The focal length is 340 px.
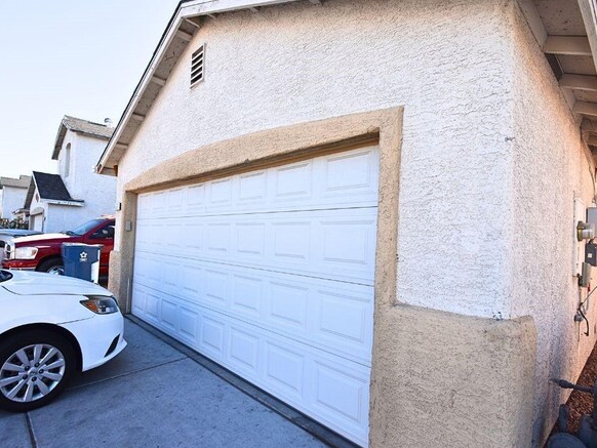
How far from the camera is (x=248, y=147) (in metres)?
3.84

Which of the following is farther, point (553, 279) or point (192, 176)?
point (192, 176)

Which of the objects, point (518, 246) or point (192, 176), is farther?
point (192, 176)

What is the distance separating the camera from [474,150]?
2.14 m

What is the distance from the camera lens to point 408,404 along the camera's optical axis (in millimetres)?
2273

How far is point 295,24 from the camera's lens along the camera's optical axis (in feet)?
11.5

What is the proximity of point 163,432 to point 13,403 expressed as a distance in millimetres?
1508

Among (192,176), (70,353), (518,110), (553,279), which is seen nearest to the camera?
(518,110)

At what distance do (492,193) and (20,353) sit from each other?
13.9 ft

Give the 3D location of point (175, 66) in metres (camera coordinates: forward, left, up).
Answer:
(5.80, 2.04, 2.63)

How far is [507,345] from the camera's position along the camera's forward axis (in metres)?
1.90

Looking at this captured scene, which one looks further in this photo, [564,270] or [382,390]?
[564,270]

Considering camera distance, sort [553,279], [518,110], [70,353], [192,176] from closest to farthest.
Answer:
[518,110], [553,279], [70,353], [192,176]

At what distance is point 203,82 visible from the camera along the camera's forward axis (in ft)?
16.1

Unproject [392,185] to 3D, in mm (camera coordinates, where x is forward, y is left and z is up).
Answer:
(2480, -692, 284)

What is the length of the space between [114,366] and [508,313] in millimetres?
4499

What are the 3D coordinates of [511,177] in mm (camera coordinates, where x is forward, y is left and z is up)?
(2041, -1303, 281)

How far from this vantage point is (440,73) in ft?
7.67

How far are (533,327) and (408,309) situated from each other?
0.82 metres

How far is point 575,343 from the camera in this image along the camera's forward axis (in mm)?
4099

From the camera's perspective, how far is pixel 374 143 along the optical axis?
9.25 feet

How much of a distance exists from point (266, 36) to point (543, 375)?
4.28m

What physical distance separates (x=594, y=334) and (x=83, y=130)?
64.2 feet
